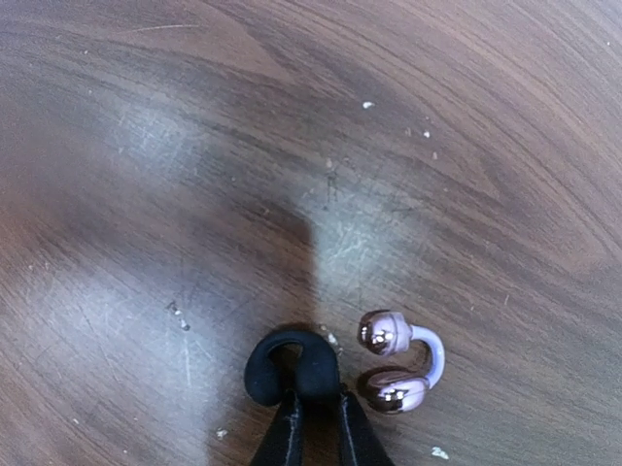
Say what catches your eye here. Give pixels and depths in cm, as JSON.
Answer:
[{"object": "wireless bluetooth earbuds", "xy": [379, 334], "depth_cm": 9.6}, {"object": "dark wooden table", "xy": [146, 146], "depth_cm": 9.7}]

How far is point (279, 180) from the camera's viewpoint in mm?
98

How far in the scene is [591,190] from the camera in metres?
0.10

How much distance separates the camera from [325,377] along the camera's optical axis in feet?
0.30

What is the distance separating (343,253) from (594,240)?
0.353 ft

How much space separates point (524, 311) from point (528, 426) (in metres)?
0.05

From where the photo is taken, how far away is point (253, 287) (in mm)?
96

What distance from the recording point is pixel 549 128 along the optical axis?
0.345 feet

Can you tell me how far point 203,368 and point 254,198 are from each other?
56 millimetres

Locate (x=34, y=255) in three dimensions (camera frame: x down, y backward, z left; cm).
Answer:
(0.9, -9.2, 10.6)

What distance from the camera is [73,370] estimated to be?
0.09 meters

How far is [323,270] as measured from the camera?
0.318 ft

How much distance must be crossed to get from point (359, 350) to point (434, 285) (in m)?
0.03

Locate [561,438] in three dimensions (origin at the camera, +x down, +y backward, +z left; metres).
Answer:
(0.091, -0.096, -0.108)

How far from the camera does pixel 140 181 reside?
96mm
